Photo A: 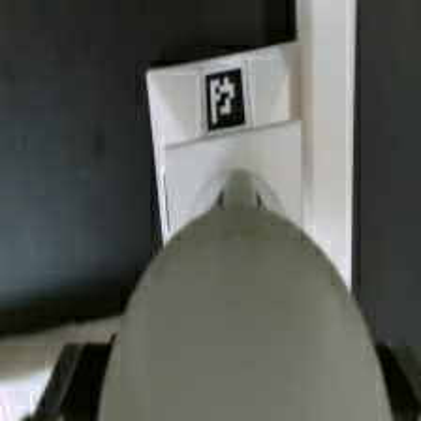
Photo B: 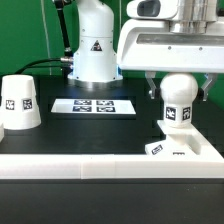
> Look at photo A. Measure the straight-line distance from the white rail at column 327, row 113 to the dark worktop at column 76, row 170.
0.146 m
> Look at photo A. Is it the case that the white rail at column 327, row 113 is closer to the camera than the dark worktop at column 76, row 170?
yes
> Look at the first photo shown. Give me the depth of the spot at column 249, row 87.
0.159 m
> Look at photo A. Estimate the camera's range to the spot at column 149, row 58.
0.172 m
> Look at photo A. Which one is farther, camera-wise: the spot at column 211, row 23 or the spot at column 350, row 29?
the spot at column 211, row 23
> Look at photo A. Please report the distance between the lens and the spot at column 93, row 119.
0.178 m
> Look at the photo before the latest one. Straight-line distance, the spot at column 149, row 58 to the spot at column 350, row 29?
0.106 m
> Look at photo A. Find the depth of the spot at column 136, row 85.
0.174 m
